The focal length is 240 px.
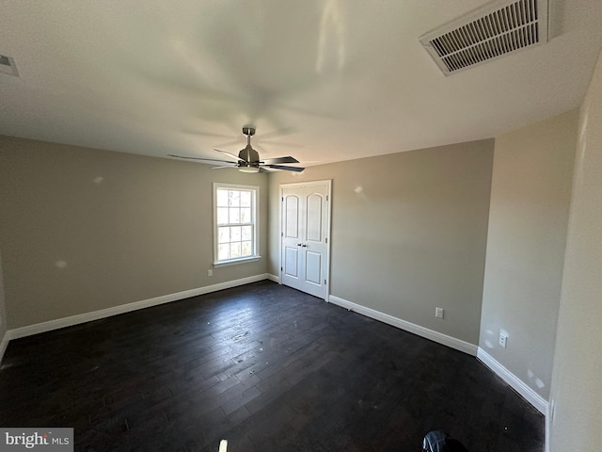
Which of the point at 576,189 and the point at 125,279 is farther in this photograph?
the point at 125,279

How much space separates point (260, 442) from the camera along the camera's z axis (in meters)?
1.68

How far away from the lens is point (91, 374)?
2309mm

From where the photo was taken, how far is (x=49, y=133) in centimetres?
262

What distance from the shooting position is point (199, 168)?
4.25m

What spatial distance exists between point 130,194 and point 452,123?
13.7ft

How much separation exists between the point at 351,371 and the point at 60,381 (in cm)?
269

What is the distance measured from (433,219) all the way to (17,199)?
16.2 feet

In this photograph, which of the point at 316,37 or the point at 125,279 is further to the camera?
the point at 125,279

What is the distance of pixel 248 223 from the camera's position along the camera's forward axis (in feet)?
16.8

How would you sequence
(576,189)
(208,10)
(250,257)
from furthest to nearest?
(250,257), (576,189), (208,10)

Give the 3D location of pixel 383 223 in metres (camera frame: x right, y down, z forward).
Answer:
(1.17, -0.03, 3.45)

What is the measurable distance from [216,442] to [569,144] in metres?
3.35

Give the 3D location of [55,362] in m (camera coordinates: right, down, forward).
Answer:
(-2.50, 1.38, 2.46)

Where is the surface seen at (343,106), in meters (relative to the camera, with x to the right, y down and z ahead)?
(0.32, -0.90, 1.83)

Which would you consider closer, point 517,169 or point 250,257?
point 517,169

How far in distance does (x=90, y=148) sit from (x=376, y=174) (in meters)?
3.93

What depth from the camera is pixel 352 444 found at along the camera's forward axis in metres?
1.67

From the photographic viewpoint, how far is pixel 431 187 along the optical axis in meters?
2.98

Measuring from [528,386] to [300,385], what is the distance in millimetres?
1965

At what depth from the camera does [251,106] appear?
1.84m

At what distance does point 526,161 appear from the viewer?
2158 millimetres

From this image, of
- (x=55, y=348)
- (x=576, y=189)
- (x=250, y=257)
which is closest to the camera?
(x=576, y=189)
